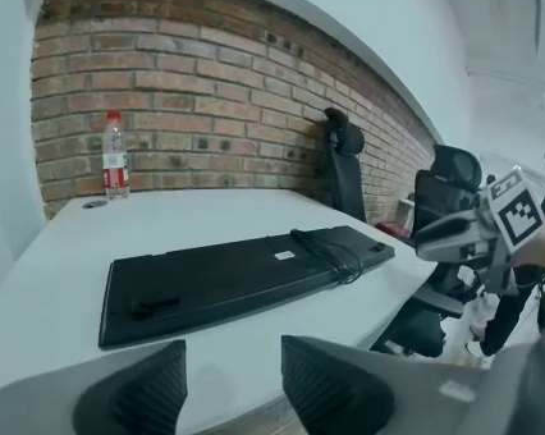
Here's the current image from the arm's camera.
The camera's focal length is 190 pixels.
### how far away is the surface at (184, 108) from the camera in this shot
Give it in mm.
511 mm

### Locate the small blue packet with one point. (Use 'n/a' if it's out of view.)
n/a

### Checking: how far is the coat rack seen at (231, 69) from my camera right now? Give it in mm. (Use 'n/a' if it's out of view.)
n/a

### Give me the difference in range between the keyboard seen at (238, 275) and the surface at (269, 338), the first being farther. Give it in mm. (Use 'n/a' if it's out of view.)
50 mm

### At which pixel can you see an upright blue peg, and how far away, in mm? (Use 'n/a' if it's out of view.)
n/a

